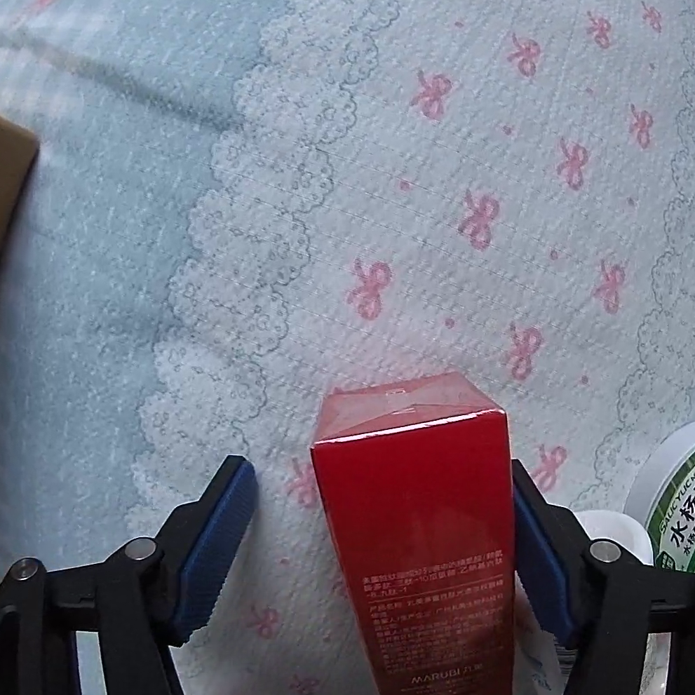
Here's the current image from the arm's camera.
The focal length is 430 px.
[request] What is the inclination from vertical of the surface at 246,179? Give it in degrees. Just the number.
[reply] 90
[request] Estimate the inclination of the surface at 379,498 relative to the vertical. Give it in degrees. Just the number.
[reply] 89
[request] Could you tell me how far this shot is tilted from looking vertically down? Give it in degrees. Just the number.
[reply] 7
